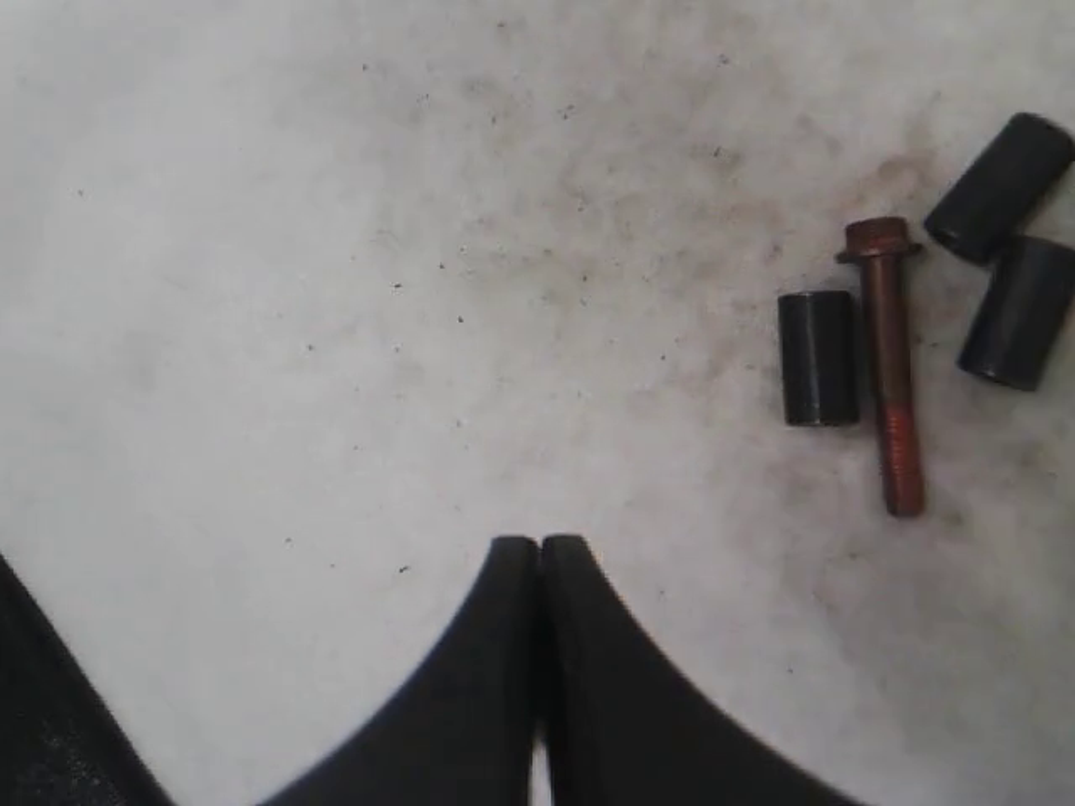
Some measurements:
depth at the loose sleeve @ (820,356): 0.21 metres
